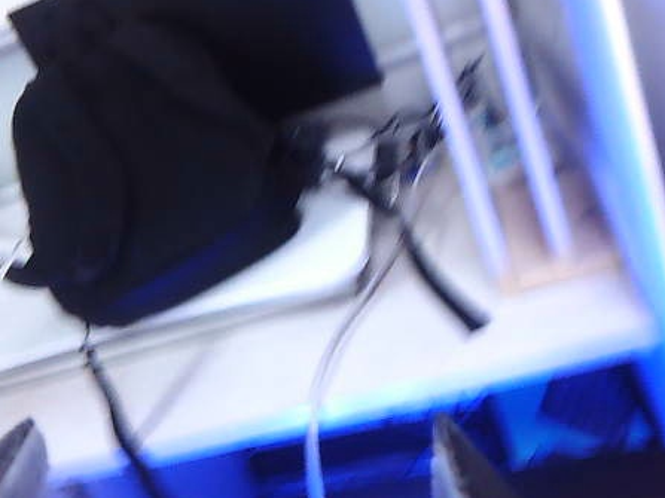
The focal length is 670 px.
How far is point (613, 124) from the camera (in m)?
0.538
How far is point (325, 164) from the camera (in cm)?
104.5
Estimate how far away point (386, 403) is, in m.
0.676
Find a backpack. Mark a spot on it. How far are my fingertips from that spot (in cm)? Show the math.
Where the fingertips would meet: pixel (242, 423), depth ≈ 9.6 cm
Backpack: pixel (159, 185), depth ≈ 87.2 cm
Ahead = object depth − fingertip depth = 87.2 − 9.6 = 77.6 cm
Right of the fingertips ≈ -18.0 cm
Down from the fingertips ≈ -0.5 cm
Distance = √(ahead² + right² + down²) = √(77.6² + (-18.0)² + (-0.5)²) = 79.7 cm
